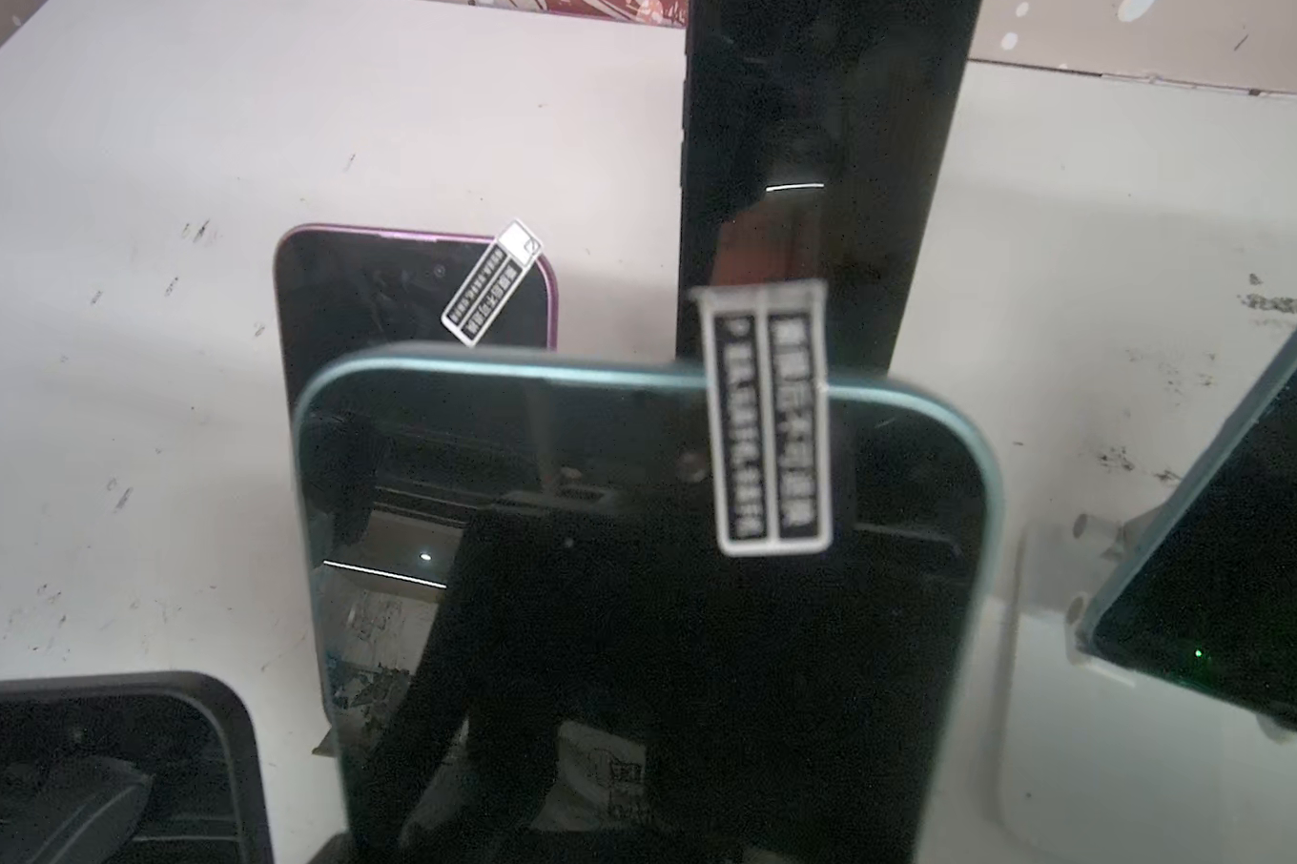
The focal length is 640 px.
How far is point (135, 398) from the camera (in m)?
0.309
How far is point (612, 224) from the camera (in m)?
0.341
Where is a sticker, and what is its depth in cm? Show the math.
Position in the image: (763, 325)
Edges: (758, 286), (778, 554)
Size in pixels = √((778 − 758)² + (554 − 286)²) = 269 px
Physical size ≈ 2.4 cm
Depth = focal length × physical size ÷ size in pixels = 640 × 2.4 ÷ 269 = 5.7 cm
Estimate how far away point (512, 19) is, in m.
0.423
